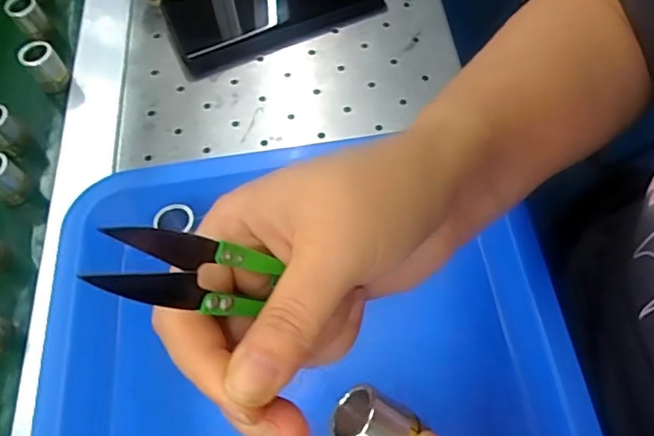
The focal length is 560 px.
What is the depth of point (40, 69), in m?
0.407
